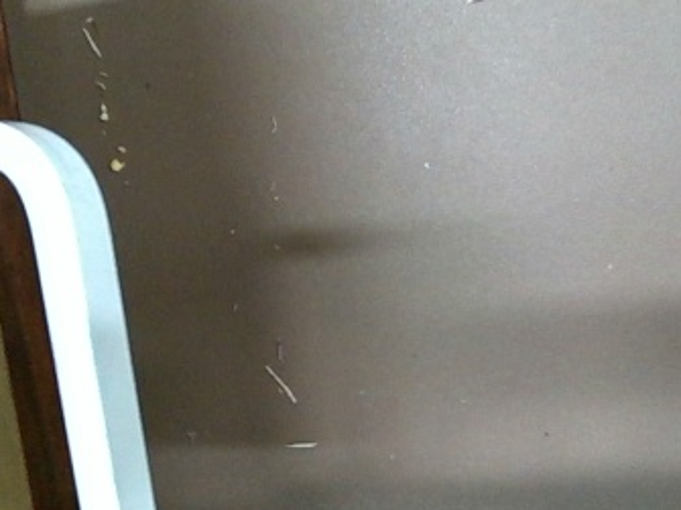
Is the white handle at [98, 380] nearer to the camera than pixel [236, 200], or the other way round?
(A) pixel [236, 200]
(B) the white handle at [98, 380]
Answer:
(B)
What is the distance between the camera and pixel [438, 17]?
(A) 20.0 in
(B) 10.0 in
(C) 39.7 in
Answer:
(B)
Depth of pixel [497, 458] from the viewer?
(A) 6.3 in
(B) 17.8 in
(C) 10.6 in
Answer:
(C)
Depth estimate for pixel [76, 283], please.
(A) 10.6 in
(B) 5.2 in
(C) 1.2 in
(D) 2.5 in
Answer:
(B)
Depth reading at pixel [183, 283]?
(A) 11.5 in
(B) 5.4 in
Answer:
(A)
What is the depth value of pixel [293, 437]?
(A) 19.4 in
(B) 11.4 in
(C) 6.7 in
(D) 33.0 in
Answer:
(B)
Find the depth of pixel [356, 114].
(A) 1.2 in
(B) 5.0 in
(C) 10.5 in
(D) 2.4 in
Answer:
(C)
